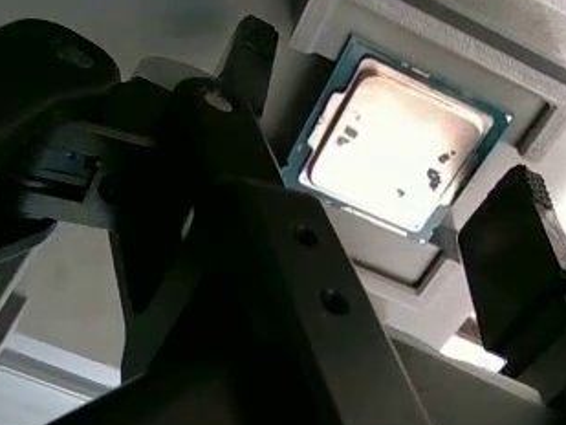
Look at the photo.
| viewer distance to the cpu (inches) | 6 |
